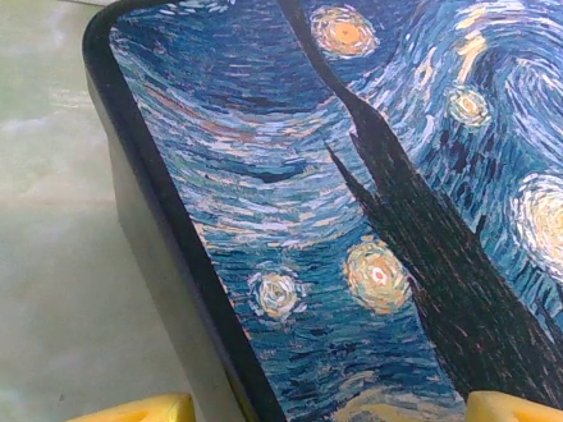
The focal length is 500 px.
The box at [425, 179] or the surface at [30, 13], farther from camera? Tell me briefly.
The surface at [30, 13] is the more distant one.
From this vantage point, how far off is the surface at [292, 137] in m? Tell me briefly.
The surface at [292, 137] sits about 0.111 m away.
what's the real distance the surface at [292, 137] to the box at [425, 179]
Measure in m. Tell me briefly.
Just about 0.032 m.
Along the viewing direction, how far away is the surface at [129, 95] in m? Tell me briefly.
That's 0.104 m.
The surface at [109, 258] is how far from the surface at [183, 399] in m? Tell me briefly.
Roughly 0.098 m.
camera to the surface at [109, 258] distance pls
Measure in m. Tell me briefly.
I'd say 0.175 m.
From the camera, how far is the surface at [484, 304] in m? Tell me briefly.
It's roughly 0.102 m from the lens.
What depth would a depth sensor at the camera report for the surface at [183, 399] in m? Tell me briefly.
Estimated at 0.087 m.
